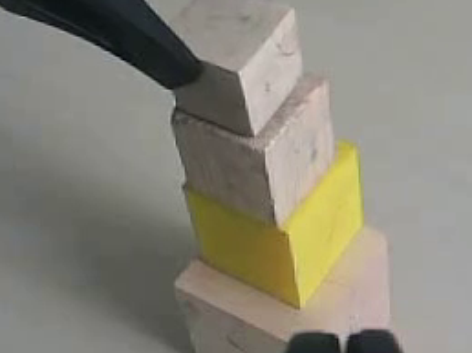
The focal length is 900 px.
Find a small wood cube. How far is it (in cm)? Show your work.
Location: (244, 35)
Opposite edges: (182, 38), (296, 83)
Size in the image = √((296 − 182)² + (83 − 38)²) = 123 px
True size ≈ 5.2 cm
Distance from the camera = focal length × true size / size in the image = 900 × 5.2 / 123 = 38.0 cm
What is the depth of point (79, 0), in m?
0.321
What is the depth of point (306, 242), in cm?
41.4
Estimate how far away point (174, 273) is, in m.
0.568
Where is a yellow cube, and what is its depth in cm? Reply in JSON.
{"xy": [288, 260], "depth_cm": 41.2}
